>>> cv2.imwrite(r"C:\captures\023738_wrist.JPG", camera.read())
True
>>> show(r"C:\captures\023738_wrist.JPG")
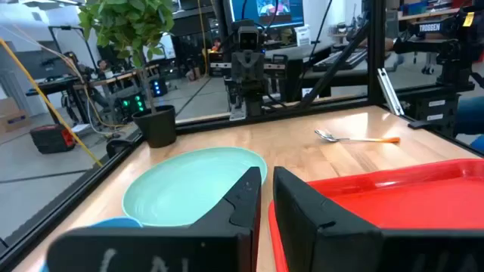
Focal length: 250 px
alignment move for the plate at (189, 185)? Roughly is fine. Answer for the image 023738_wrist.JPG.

12cm to the left and 19cm down.

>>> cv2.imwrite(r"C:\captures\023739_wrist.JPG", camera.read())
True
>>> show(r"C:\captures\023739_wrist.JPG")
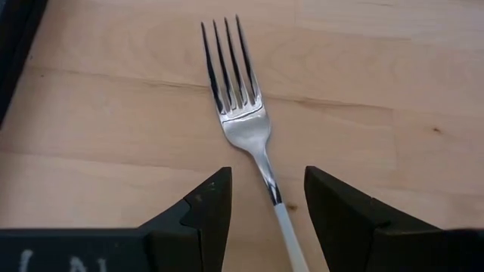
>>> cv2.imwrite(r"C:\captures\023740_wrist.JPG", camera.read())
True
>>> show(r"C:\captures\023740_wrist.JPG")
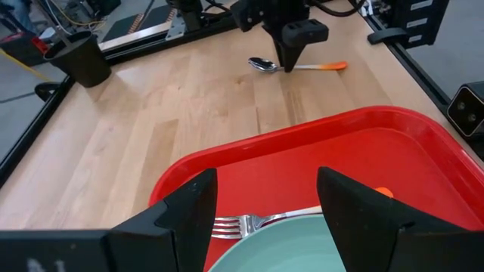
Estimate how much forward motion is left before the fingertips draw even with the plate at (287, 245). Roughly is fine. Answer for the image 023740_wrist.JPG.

Looks like 9cm.

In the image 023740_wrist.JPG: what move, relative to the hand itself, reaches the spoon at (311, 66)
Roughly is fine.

Should be 11cm to the right, 3cm up and 35cm forward.

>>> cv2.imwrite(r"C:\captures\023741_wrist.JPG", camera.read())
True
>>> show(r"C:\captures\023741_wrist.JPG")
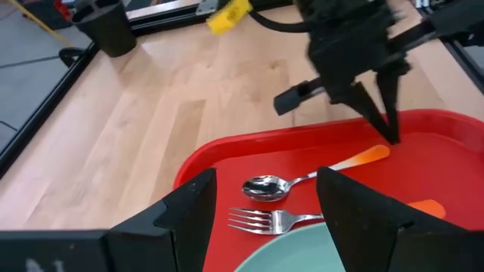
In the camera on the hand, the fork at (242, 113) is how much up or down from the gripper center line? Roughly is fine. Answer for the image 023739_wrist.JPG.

Around 2cm up, I think.

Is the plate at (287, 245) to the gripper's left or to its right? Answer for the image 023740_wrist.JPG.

Right!

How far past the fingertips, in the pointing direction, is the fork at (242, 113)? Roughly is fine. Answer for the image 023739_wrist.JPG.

4cm forward.

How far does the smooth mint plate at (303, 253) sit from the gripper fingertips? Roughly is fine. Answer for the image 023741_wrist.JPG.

Around 14cm, I'd say.

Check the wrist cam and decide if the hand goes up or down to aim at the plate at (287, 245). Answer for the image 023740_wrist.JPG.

Down, as the camera sees it.

